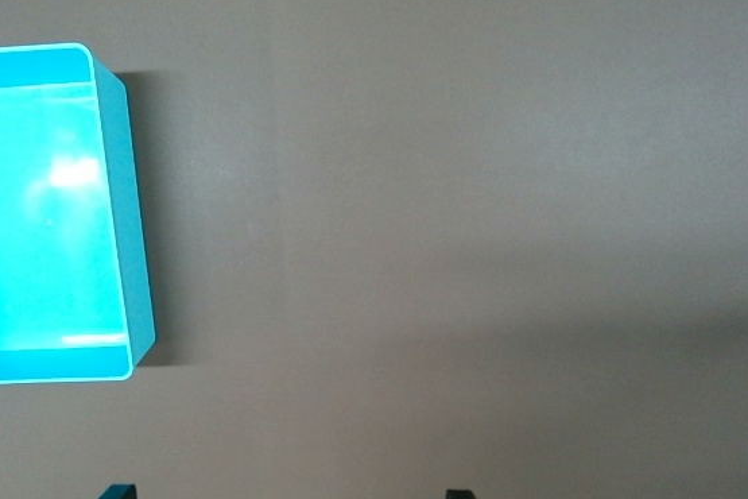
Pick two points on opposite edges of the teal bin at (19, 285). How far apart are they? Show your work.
Physical size: about 32.5 cm
Edge pixels: (5, 47), (26, 382)
Apparent size = sqrt((26 - 5)^2 + (382 - 47)^2) = 336 px
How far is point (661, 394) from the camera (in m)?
0.63
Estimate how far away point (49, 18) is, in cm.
55.1
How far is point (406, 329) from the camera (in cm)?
62.0
